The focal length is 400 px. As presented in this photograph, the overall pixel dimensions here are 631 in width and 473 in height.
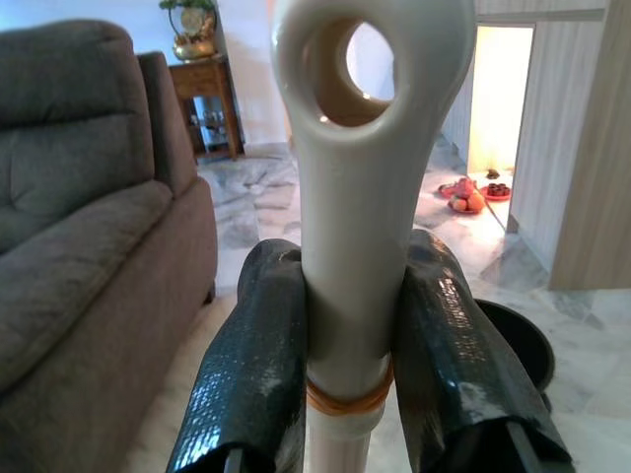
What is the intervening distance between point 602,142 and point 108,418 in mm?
1371

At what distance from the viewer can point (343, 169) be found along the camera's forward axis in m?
0.063

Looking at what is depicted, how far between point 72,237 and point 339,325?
3.150ft

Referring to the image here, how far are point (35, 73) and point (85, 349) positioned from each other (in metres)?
0.633

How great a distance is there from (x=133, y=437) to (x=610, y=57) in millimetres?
1431

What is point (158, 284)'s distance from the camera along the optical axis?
0.971m

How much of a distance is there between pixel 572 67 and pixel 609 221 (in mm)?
453

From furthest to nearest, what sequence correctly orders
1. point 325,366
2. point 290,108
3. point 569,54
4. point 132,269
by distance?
point 569,54 > point 132,269 > point 325,366 > point 290,108

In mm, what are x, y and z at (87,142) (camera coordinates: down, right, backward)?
(-223, -554, -959)

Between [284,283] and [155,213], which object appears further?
[155,213]

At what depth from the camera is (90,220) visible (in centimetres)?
90.2

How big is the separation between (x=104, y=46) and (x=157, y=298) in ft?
1.982

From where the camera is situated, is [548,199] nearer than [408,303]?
No

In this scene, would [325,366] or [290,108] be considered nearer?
[290,108]

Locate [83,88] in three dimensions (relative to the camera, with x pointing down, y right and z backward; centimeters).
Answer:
(-34.4, -55.0, -93.4)

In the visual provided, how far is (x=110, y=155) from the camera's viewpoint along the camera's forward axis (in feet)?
3.201

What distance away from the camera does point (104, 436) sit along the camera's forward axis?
852mm

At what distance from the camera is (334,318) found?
7.9 centimetres

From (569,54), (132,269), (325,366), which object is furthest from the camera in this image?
(569,54)

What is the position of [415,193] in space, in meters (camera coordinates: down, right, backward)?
(-0.007, 0.017, -0.070)

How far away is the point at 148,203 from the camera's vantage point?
3.208 feet

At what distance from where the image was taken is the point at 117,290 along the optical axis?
0.869 metres

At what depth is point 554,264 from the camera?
1262mm
